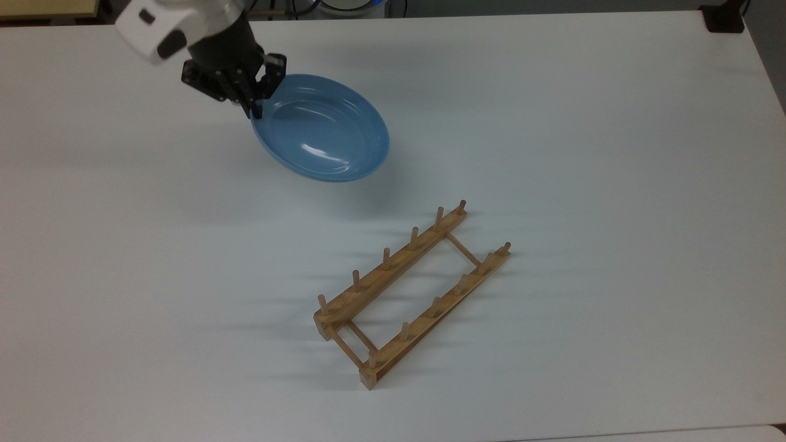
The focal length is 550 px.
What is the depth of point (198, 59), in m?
0.605
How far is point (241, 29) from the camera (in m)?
0.591
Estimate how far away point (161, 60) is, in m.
0.542
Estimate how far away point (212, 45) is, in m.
0.581
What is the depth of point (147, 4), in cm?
53.7
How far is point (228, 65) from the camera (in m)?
0.611
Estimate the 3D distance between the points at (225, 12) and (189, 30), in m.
0.040
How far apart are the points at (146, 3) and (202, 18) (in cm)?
5.6
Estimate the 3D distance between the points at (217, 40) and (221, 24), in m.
0.024
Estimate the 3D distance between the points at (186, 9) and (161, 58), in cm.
5.4
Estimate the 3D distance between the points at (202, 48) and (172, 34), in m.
0.053
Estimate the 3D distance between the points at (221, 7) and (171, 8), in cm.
4.7
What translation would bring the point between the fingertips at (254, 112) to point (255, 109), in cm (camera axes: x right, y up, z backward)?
0.7, 0.0, 2.3
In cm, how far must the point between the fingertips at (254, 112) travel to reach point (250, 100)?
4.3
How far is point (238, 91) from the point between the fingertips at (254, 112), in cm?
4.8
